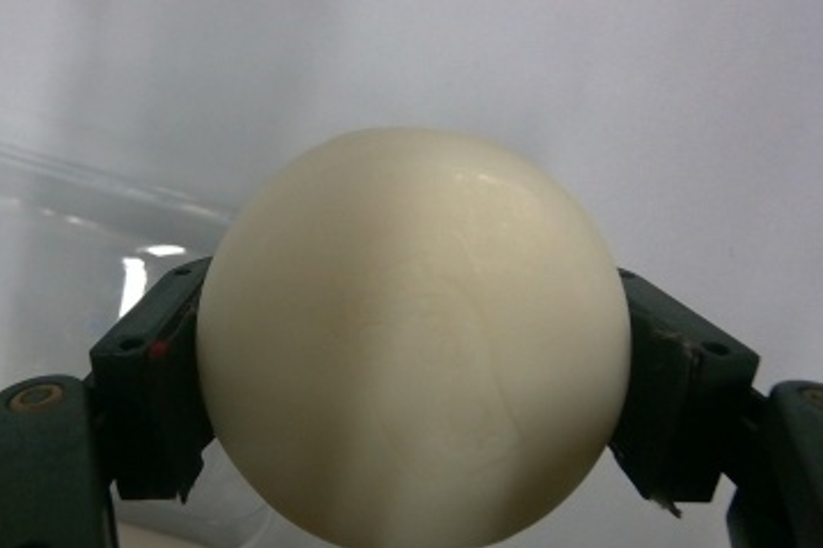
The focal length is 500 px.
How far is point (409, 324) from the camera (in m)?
0.07
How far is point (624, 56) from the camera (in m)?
0.13
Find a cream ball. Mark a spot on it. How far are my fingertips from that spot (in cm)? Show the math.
Where the fingertips would meet: pixel (393, 308), depth ≈ 11.4 cm
Cream ball: pixel (416, 335), depth ≈ 6.8 cm
Forward = object depth - fingertip depth = 6.8 - 11.4 = -4.6 cm
Right of the fingertips ≈ -0.1 cm
Down from the fingertips ≈ 0.1 cm
Distance = √(forward² + right² + down²) = √((-4.6)² + (-0.1)² + 0.1²) = 4.6 cm
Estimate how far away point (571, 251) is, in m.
0.07
